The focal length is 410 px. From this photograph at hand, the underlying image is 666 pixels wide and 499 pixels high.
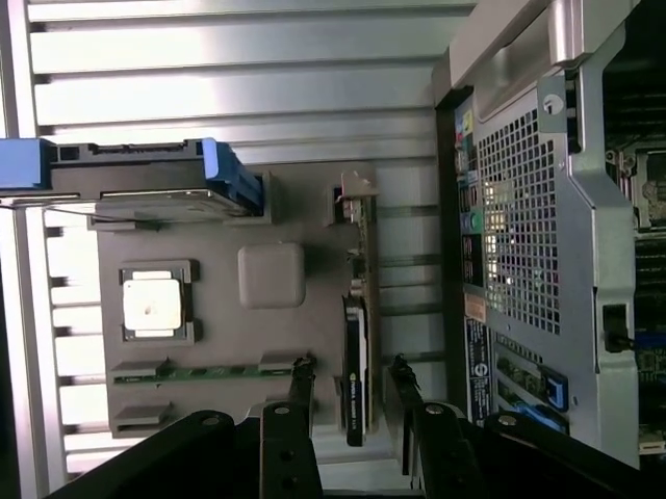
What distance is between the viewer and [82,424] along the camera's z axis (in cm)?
32.9

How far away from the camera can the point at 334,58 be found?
32.5 cm

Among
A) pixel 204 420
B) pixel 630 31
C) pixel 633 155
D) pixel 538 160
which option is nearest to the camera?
pixel 204 420

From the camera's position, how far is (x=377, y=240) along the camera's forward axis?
33.1cm

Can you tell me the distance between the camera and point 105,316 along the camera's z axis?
1.042 feet

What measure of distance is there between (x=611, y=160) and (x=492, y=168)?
5.17 inches

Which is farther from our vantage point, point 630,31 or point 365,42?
point 365,42

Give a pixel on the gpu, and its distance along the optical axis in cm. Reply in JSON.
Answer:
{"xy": [354, 364], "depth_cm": 25.1}

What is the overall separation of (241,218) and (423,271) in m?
0.15

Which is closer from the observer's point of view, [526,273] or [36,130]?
[526,273]

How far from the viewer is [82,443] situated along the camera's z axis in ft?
1.08

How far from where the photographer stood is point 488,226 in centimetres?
26.4

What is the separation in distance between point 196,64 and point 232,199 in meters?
0.18

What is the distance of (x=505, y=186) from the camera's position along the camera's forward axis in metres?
0.24

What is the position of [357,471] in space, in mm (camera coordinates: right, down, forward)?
(21, 179, 334)

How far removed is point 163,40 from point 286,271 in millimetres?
251

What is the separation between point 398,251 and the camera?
1.088 ft

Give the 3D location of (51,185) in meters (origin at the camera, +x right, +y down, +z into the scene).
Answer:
(-0.117, -0.029, 0.169)
